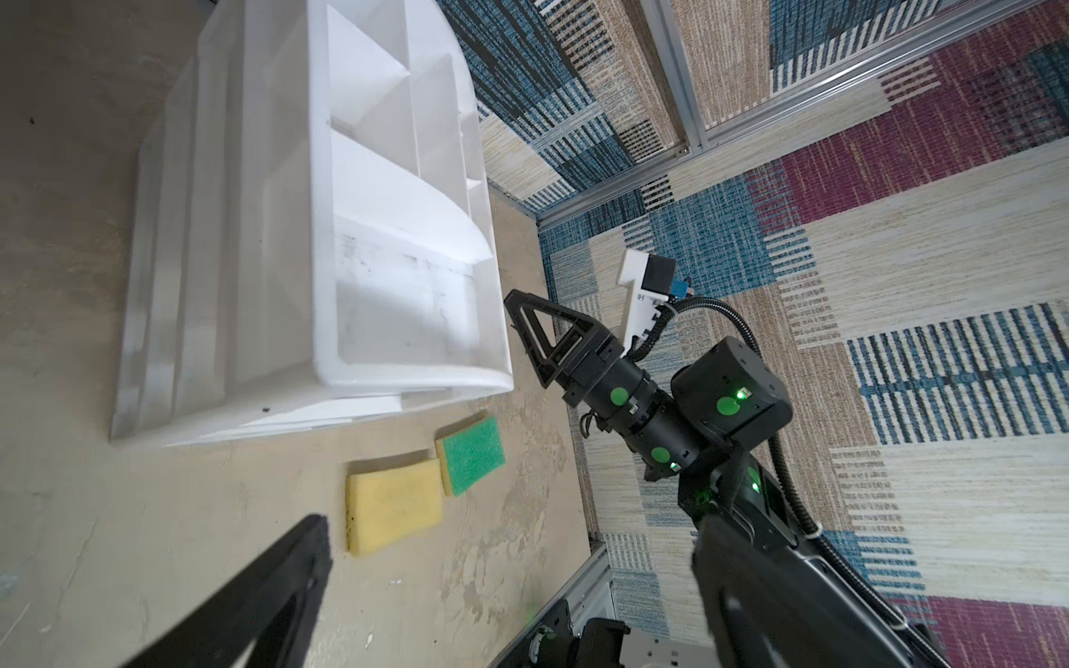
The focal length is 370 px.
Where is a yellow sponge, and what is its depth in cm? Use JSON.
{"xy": [395, 499], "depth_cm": 40.4}
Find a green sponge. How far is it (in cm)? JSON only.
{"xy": [469, 451], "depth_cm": 51.5}
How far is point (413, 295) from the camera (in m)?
0.233
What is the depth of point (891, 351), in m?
0.596
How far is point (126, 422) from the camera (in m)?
0.260
